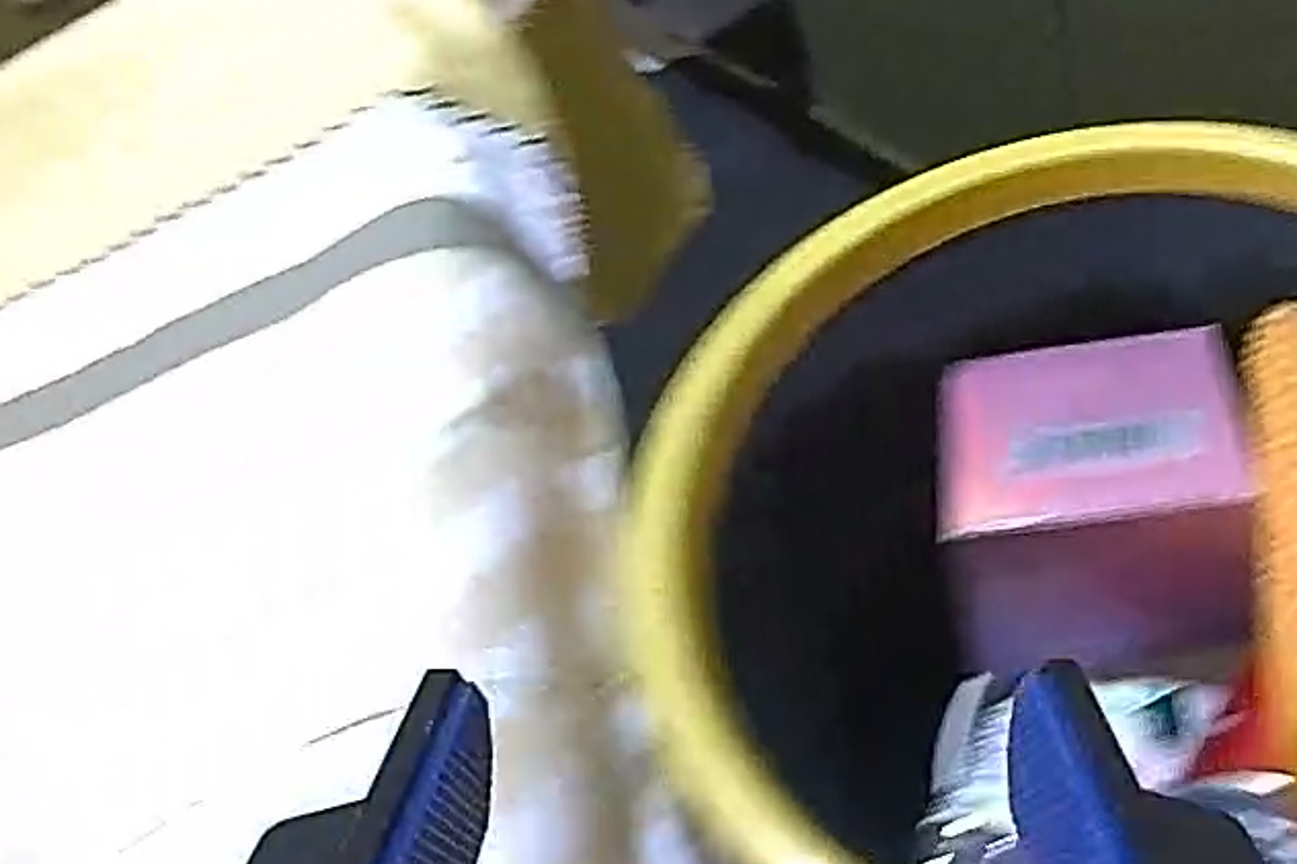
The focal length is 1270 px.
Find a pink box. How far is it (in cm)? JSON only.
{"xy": [1092, 475], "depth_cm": 31.2}
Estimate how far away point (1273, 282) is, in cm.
33.2
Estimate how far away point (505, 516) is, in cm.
25.5
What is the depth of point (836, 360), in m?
0.34
